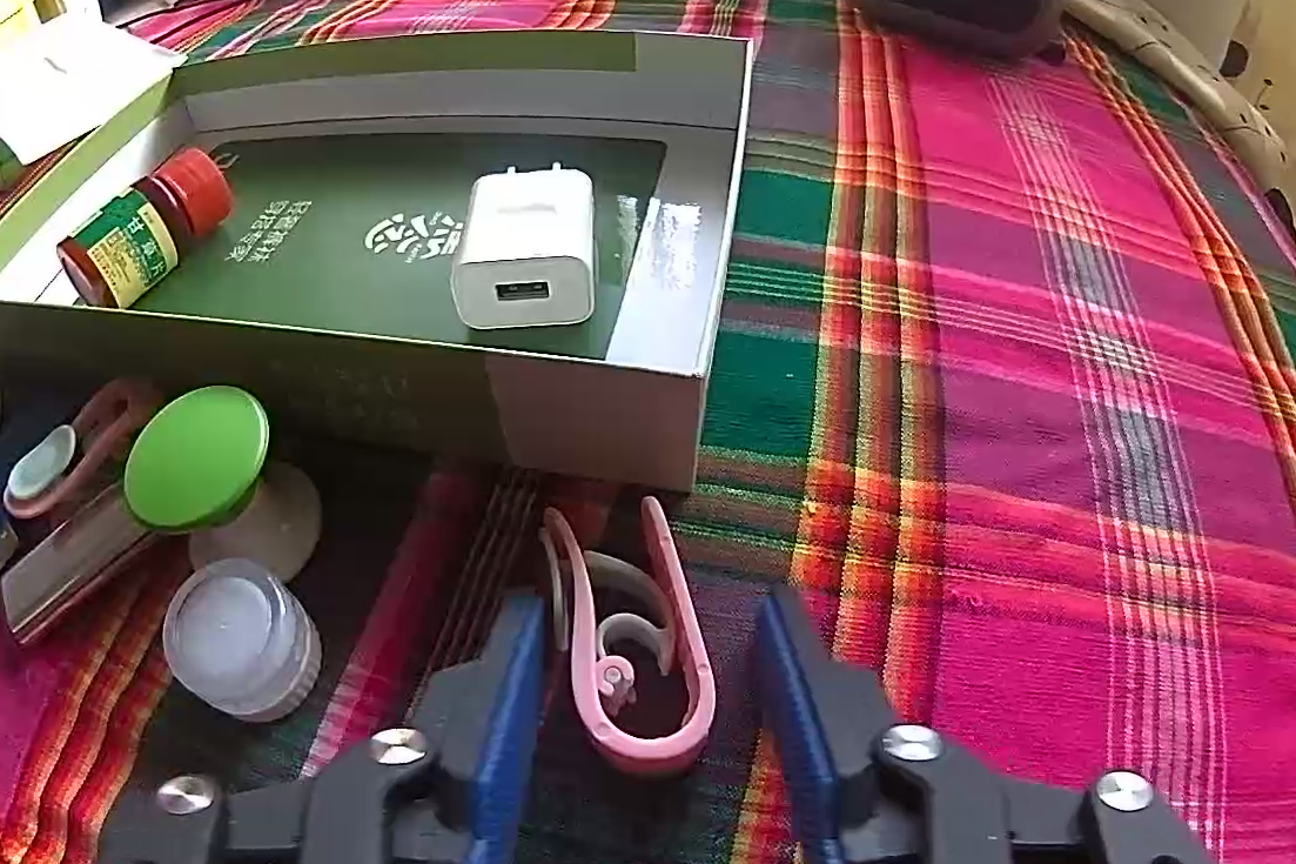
<question>If both were the same real size, which would look bigger in the photo: the red cap located at (x=195, y=180) or the pink plastic clip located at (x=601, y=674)?</question>
<answer>the pink plastic clip</answer>
<question>If a cursor that belongs on the red cap located at (x=195, y=180) sat on the pink plastic clip instead, which way would it be off, right or left?</question>
<answer>right</answer>
<question>True or false: from the camera, it is false that the red cap located at (x=195, y=180) is left of the white plug-in charger block located at (x=522, y=260)?</question>
<answer>false</answer>
<question>Measured horizontally, which side edge of the photo is a longer distance from the shallow rectangular green cardboard box located at (x=353, y=154): left or right?</question>
<answer>right</answer>
<question>Suppose the red cap located at (x=195, y=180) were placed in the pink plastic clip's spot. Would it appear larger in the camera image than it does now?</question>
<answer>yes</answer>
